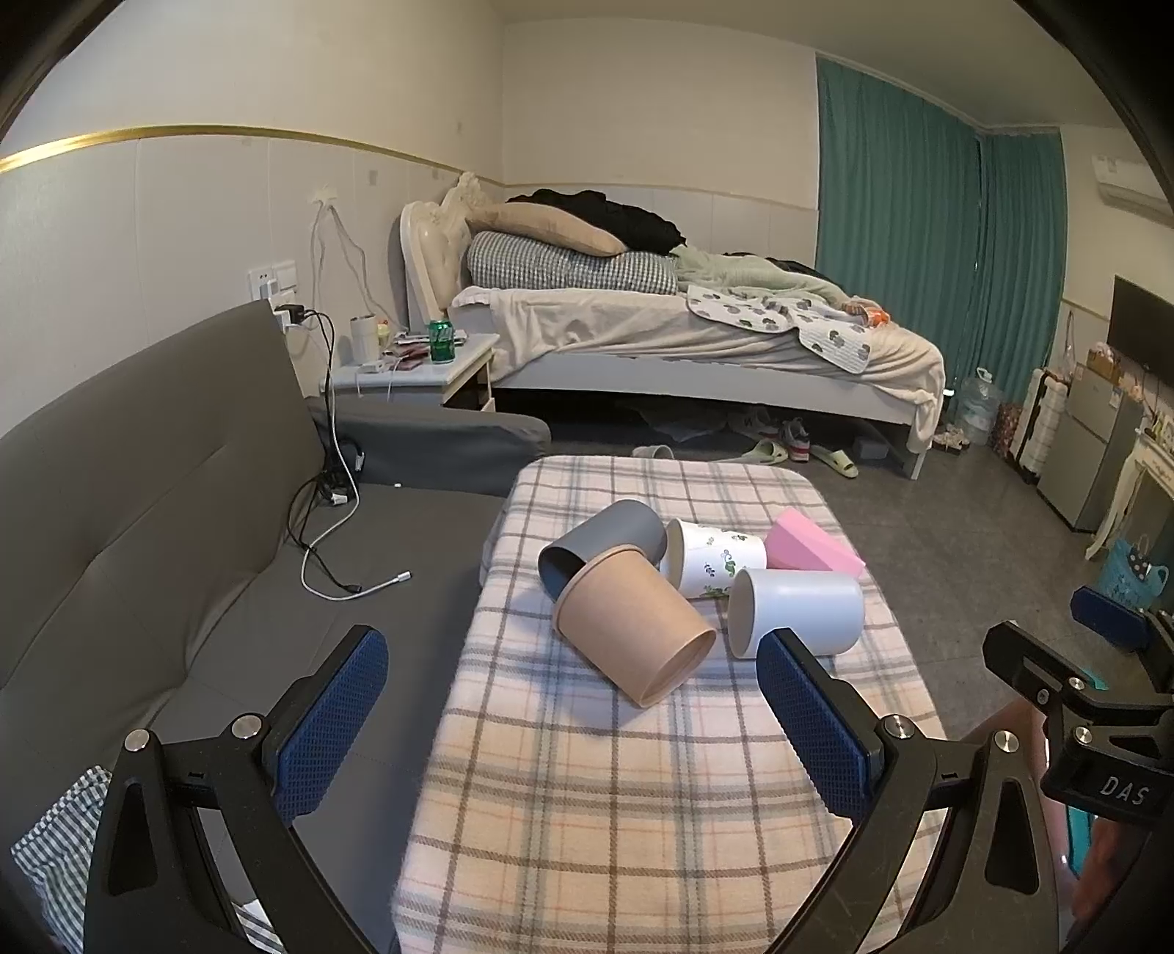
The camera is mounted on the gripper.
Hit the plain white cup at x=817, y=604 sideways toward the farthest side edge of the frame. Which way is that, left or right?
left
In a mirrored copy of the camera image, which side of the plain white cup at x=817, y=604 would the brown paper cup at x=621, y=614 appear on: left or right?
right
